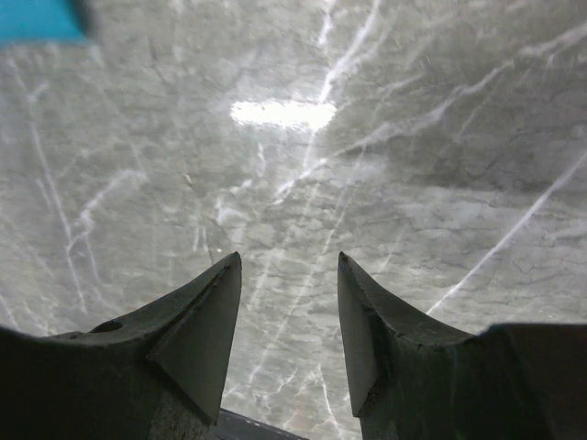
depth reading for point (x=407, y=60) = 14 cm
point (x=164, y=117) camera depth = 20 cm
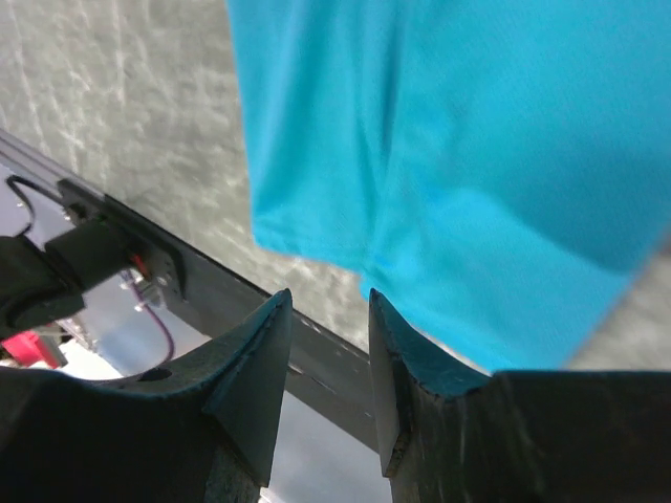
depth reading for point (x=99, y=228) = 41 cm
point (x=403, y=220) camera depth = 20 cm
